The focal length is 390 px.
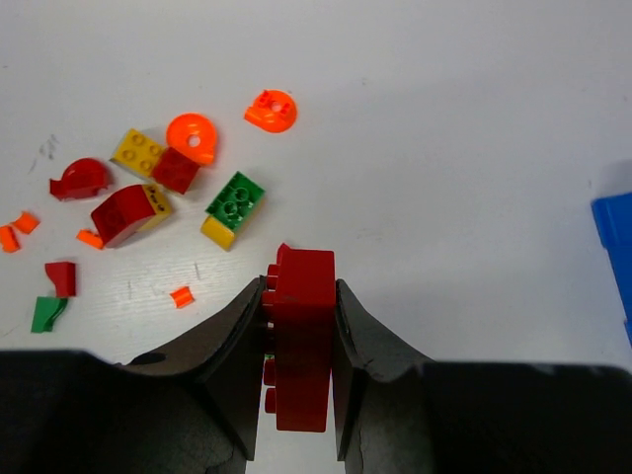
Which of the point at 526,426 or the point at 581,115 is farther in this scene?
the point at 581,115

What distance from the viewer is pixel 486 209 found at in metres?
0.412

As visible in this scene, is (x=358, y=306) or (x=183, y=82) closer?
(x=358, y=306)

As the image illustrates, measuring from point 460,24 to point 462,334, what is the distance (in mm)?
351

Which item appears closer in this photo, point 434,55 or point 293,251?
point 293,251

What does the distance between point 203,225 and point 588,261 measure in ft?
1.332

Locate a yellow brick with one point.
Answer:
(138,151)

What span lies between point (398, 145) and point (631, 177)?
0.903ft

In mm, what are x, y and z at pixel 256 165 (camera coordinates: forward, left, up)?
(393, 59, 75)

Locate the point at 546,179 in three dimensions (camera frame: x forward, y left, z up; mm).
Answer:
(425, -258, 67)

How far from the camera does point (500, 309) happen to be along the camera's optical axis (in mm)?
397

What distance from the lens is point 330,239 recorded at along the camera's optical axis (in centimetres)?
39.0

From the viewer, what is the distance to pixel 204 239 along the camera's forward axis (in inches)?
14.83

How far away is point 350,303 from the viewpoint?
0.114 m

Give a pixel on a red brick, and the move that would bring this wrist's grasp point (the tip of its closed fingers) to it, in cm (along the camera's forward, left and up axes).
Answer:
(299, 346), offset (-2.4, -0.1, -1.7)

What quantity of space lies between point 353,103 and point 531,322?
0.298 m

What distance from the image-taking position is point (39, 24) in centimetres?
39.2

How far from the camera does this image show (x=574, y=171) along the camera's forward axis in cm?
43.1

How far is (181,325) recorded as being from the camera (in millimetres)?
362
